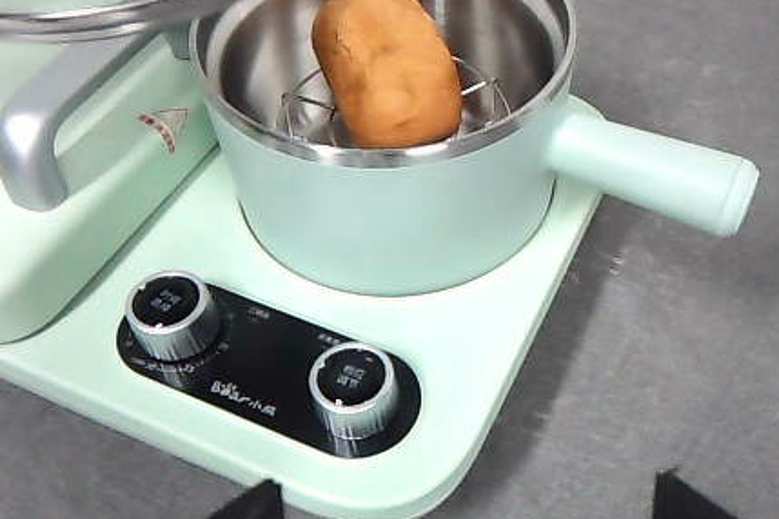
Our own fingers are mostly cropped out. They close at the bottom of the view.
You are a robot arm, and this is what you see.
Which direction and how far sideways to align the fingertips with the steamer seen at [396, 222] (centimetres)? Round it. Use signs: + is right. -3
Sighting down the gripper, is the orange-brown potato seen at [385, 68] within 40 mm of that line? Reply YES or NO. NO
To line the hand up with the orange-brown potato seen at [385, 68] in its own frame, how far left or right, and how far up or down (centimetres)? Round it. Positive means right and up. (-3, 4)
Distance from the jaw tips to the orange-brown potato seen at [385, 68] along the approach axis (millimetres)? 237
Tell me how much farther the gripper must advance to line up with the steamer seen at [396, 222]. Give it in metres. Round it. 0.21
